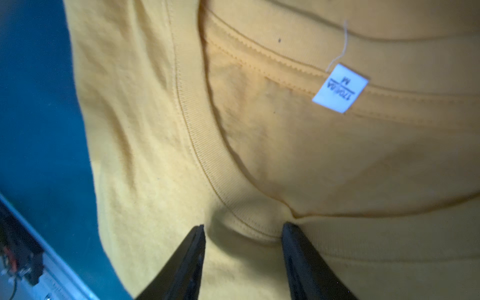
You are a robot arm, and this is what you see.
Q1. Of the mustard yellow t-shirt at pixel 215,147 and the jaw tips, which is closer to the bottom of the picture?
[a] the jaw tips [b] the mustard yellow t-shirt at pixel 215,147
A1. [a]

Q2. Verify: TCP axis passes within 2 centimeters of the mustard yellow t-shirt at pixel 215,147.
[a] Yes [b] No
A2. [b]

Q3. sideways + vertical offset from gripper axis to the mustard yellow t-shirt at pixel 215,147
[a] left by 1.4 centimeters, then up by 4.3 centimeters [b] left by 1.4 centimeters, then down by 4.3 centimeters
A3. [a]

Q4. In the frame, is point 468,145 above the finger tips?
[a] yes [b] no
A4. [a]

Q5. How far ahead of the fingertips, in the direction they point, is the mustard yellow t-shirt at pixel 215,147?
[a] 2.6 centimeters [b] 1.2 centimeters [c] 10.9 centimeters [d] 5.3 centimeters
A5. [a]

